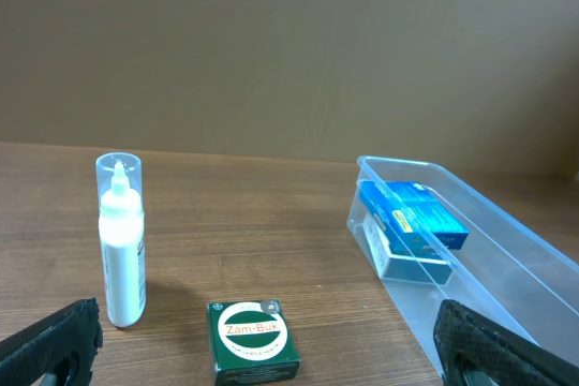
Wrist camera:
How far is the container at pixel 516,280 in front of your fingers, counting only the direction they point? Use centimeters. 21.4 cm.
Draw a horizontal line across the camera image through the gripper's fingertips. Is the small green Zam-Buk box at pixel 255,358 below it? Yes.
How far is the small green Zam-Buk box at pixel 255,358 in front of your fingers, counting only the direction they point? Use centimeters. 10.6 cm.
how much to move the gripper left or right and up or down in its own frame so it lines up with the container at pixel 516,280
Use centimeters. Right 25.7 cm, down 16.7 cm.
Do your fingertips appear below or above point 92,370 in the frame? Above.
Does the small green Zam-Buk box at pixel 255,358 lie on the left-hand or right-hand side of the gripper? Left.
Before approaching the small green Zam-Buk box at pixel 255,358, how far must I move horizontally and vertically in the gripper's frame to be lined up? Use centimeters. Left 1.0 cm, down 15.0 cm.
